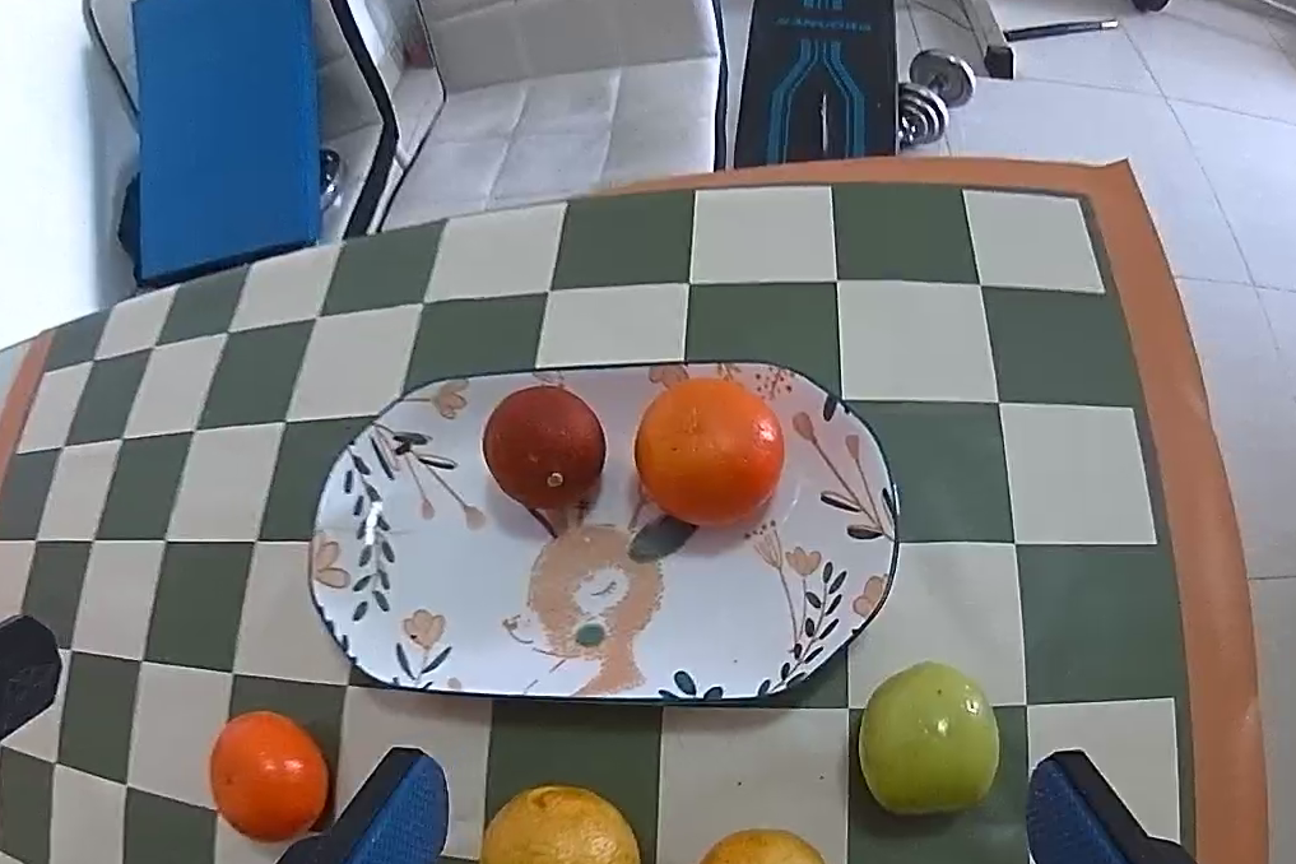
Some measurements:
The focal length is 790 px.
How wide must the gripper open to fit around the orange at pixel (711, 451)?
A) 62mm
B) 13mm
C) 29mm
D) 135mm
A) 62mm
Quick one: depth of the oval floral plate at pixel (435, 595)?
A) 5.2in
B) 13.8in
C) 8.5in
B) 13.8in
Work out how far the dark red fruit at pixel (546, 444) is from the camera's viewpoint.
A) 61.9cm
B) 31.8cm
B) 31.8cm
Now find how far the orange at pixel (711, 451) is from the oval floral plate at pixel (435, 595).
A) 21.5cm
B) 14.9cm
B) 14.9cm
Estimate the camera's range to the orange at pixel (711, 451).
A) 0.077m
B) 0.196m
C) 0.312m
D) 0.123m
C) 0.312m
